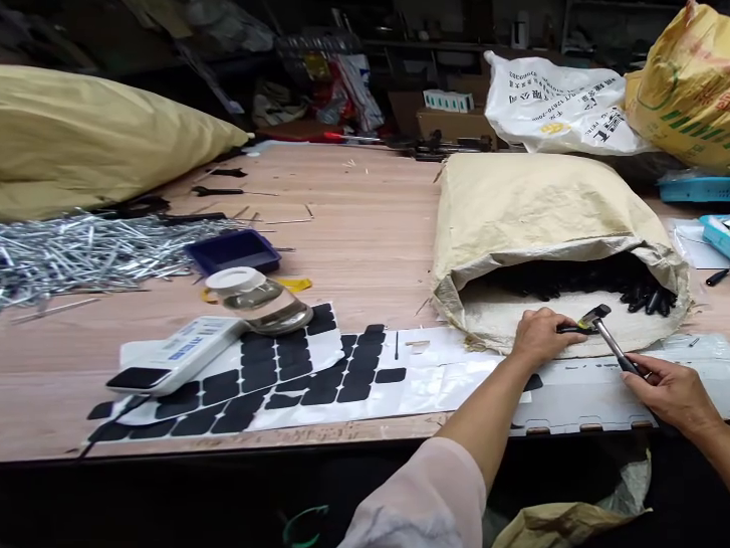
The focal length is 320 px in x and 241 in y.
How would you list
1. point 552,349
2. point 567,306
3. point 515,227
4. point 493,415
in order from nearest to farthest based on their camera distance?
point 493,415 < point 552,349 < point 567,306 < point 515,227

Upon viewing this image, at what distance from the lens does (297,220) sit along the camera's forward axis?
0.912 metres

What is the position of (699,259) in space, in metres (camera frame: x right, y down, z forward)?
(0.615, -0.051, 0.434)

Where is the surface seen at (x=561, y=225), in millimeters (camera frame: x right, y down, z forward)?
(318, -126, 511)

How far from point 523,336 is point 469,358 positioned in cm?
10.0

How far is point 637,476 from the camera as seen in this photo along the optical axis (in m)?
0.295

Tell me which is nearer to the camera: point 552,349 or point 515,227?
point 552,349

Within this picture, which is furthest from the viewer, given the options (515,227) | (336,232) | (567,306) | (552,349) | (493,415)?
(336,232)

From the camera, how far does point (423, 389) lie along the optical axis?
442 mm

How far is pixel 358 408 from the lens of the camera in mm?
456

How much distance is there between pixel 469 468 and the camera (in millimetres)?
250

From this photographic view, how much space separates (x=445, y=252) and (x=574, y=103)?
2.518 ft

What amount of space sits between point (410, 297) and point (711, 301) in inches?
21.39

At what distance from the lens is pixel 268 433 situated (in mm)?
477

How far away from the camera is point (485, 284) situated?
0.555 metres

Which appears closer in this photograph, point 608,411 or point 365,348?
point 608,411

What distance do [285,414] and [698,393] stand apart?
19.56 inches

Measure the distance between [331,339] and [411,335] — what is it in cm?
11.6

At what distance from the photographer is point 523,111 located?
0.908 metres

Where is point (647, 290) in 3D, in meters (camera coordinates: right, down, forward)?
(0.438, 0.031, 0.409)

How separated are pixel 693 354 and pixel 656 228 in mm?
311

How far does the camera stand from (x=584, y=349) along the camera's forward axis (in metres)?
0.383
